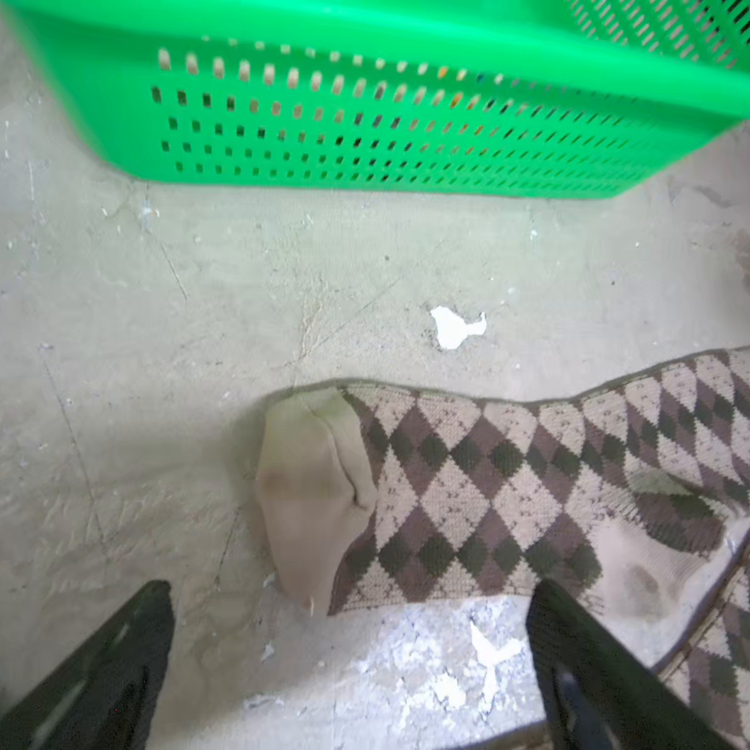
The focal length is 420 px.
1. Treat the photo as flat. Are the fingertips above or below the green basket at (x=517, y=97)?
below
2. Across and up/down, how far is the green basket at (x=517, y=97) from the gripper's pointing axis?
6.0 cm to the right, then 10.2 cm up
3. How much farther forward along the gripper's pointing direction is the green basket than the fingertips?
12.1 cm
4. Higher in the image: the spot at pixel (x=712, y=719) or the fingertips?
the fingertips
